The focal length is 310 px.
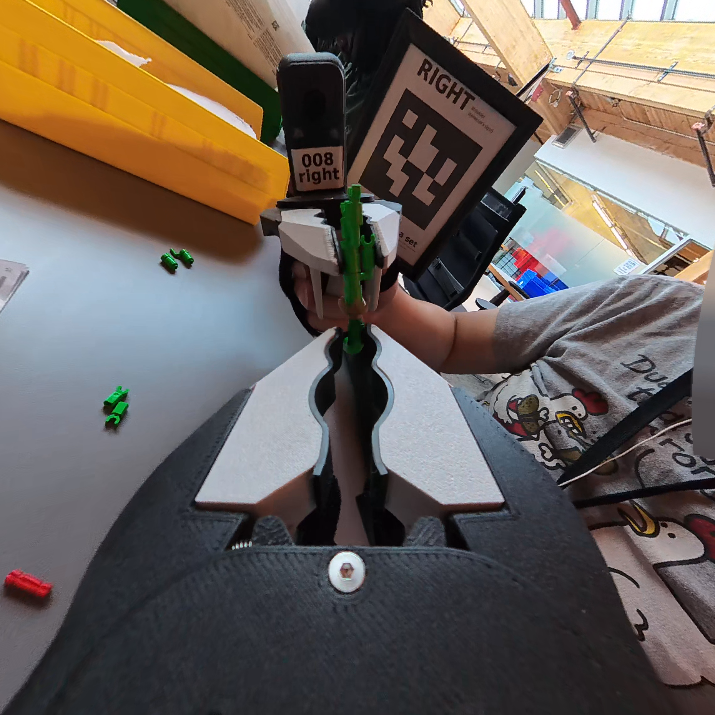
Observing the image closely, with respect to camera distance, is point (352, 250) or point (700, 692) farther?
point (700, 692)

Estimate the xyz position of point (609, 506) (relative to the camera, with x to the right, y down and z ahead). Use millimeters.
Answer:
(225, 133, 279)

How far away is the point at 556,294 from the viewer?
41.2 cm

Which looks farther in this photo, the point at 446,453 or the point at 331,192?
the point at 331,192

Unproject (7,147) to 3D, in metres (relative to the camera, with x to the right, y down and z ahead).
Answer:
(-0.303, -0.182, 0.265)

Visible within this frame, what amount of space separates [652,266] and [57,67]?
627.9 cm

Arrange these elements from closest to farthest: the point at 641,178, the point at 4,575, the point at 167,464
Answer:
the point at 167,464 → the point at 4,575 → the point at 641,178

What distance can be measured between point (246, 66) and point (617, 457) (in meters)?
0.811

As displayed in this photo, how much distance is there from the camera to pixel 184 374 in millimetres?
223

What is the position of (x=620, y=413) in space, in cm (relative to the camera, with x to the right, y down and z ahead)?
(25.0, 5.3, 29.6)

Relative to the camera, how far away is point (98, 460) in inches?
6.32

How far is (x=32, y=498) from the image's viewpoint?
0.138 metres

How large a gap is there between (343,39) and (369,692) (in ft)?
3.974

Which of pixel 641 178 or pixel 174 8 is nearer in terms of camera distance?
pixel 174 8

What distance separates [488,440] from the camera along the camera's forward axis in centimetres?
7.8

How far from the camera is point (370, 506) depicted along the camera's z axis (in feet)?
0.770

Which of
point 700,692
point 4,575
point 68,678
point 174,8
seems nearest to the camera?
point 68,678

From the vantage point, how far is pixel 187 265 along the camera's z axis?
0.988 feet

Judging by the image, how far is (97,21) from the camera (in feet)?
1.214

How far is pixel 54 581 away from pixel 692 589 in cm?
39.4

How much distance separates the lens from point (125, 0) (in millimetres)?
494

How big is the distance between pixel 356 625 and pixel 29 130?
0.473m
